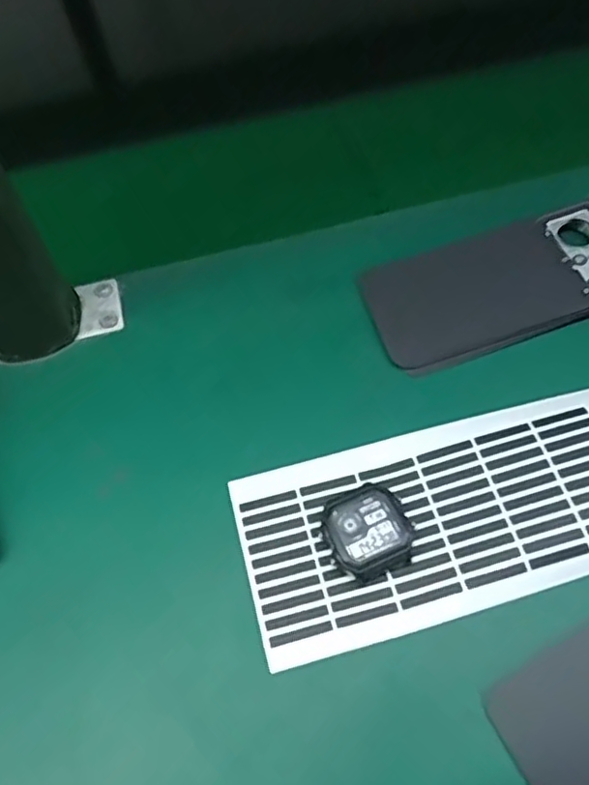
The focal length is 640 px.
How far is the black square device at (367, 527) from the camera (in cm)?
31.4
